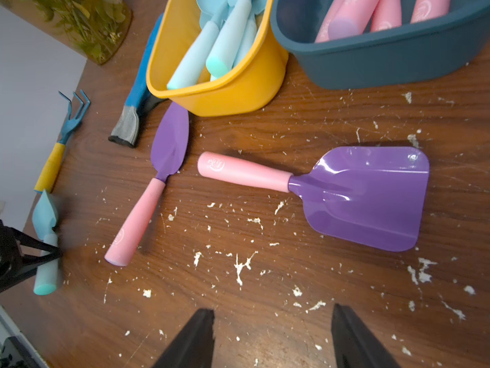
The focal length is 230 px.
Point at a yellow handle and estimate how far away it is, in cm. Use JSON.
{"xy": [52, 166], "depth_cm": 49.2}
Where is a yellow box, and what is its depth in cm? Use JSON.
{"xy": [239, 92], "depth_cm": 22.6}
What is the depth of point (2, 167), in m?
0.510
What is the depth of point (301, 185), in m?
0.207
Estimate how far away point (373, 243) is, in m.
0.168
